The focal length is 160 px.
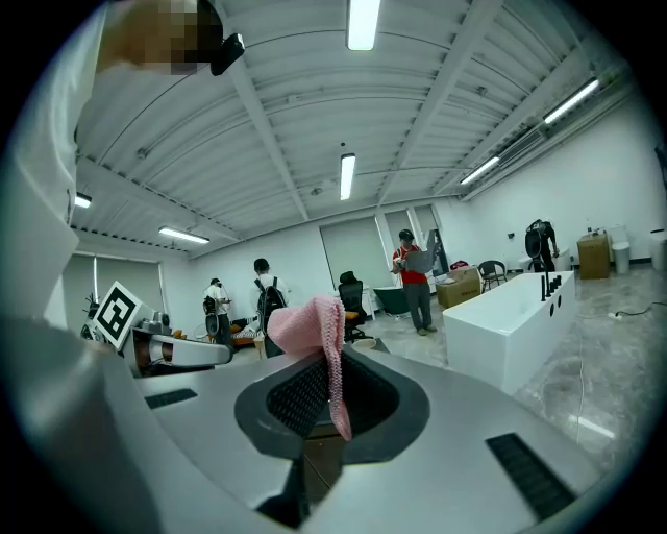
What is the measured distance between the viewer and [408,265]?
190.2cm

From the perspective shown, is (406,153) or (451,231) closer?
(406,153)

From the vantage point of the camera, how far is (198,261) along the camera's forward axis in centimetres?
365.6

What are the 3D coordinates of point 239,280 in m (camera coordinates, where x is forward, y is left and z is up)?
(3.697, 2.538, -0.328)

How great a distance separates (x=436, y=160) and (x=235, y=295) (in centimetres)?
555.8

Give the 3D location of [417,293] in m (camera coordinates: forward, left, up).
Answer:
(2.084, -1.146, -0.373)

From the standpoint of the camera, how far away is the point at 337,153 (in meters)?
2.032

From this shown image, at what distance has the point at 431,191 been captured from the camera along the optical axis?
3.775m

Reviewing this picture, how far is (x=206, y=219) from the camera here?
8.193 feet

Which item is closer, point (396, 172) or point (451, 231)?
point (396, 172)

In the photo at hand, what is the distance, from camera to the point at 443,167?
99.08 inches

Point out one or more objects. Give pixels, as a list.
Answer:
- cloth [312,332]

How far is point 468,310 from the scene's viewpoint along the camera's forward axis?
1119 millimetres

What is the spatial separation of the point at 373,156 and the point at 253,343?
4.371 meters

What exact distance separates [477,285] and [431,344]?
1675 mm

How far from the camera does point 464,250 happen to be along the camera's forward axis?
3.917 metres

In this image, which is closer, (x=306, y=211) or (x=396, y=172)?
(x=396, y=172)

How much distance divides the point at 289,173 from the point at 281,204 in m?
1.116
